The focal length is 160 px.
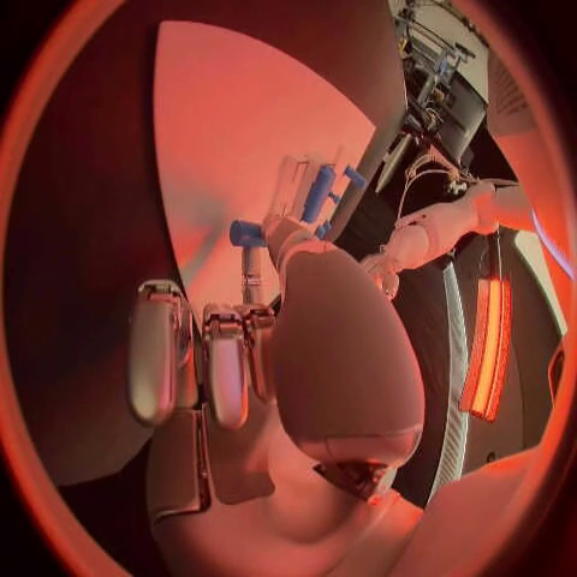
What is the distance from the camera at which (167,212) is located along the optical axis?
7.9cm

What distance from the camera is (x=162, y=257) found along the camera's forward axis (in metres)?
0.096

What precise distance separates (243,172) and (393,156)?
67.59 inches

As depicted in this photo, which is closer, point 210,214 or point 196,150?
point 196,150

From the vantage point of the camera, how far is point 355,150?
0.791 feet

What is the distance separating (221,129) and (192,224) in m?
0.055

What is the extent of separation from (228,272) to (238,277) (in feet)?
0.082

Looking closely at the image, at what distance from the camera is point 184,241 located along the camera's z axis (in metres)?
0.103

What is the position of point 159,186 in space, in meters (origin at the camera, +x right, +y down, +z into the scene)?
(-0.070, -0.045, 0.067)

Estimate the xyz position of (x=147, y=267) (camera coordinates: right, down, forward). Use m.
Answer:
(-0.095, -0.011, 0.087)

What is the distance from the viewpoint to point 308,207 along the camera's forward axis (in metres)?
0.189

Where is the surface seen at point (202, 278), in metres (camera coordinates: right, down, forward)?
(-0.079, -0.007, 0.145)

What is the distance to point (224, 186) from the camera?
104 mm

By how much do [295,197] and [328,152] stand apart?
8.0cm

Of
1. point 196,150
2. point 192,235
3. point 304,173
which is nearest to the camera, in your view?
point 196,150

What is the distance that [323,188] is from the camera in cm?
17.0

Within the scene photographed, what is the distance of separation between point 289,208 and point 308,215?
0.113 feet

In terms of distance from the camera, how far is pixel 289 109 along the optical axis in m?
0.098

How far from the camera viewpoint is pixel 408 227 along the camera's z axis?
0.327 metres

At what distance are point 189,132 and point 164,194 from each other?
0.100 feet

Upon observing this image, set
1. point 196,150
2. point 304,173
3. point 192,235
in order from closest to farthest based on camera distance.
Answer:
point 196,150 → point 192,235 → point 304,173

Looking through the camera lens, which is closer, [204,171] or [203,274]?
[204,171]
